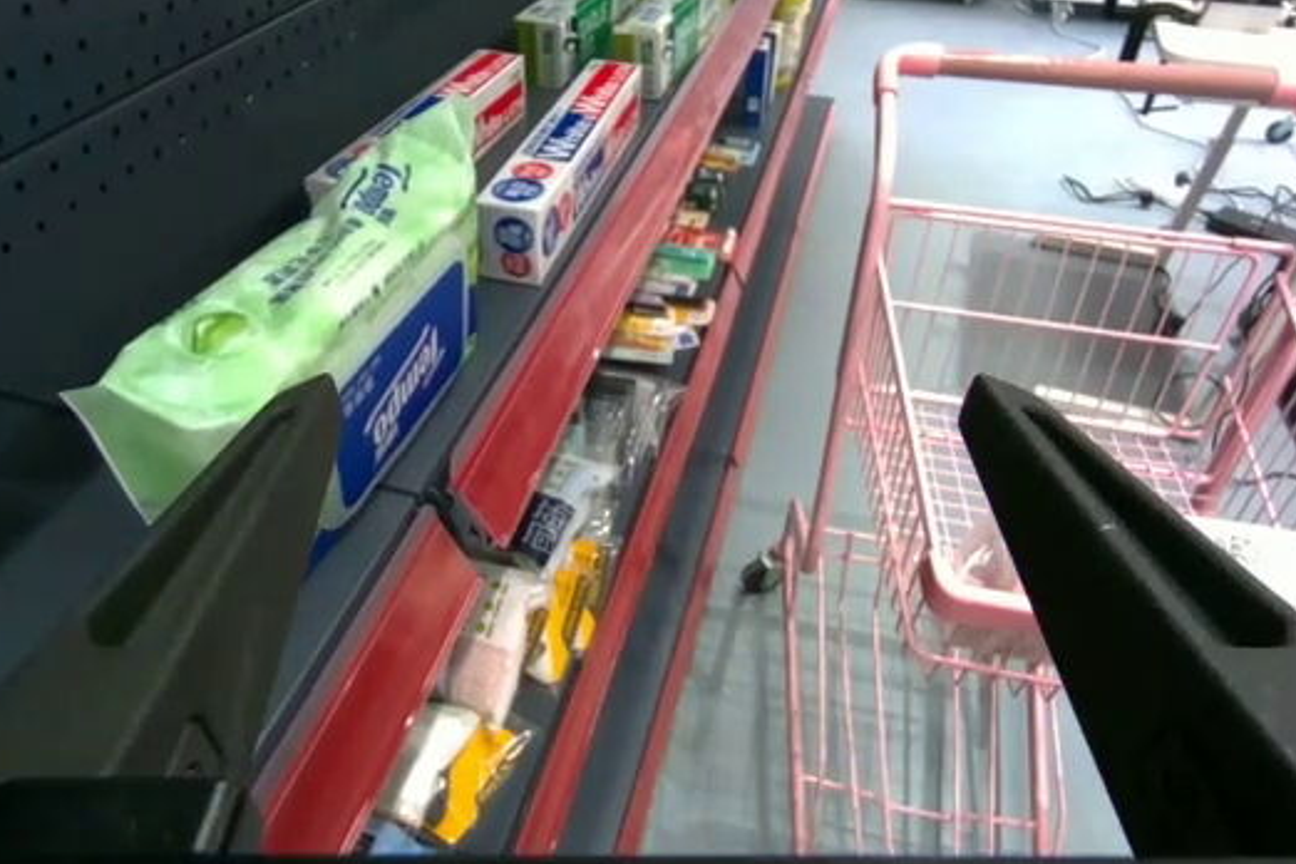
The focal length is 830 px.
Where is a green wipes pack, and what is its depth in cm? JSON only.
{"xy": [343, 301], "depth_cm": 26.3}
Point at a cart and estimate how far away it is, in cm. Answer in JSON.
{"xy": [890, 711], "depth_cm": 123.1}
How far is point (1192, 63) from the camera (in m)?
1.147
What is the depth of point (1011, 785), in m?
1.157
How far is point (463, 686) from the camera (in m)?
0.676
